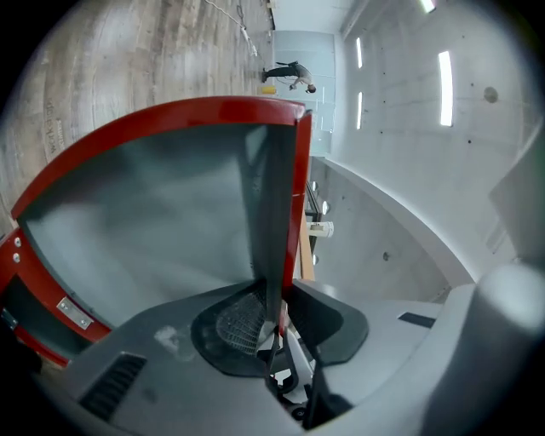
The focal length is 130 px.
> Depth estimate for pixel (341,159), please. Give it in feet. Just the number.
14.9
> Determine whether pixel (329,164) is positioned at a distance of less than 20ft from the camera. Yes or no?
yes
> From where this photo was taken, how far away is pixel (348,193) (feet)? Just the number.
15.8
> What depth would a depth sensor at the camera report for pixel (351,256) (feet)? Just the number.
14.1
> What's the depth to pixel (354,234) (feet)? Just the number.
14.0
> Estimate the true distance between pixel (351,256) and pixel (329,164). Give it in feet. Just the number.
11.4
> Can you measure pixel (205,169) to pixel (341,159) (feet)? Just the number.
18.6
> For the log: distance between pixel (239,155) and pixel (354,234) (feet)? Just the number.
16.9
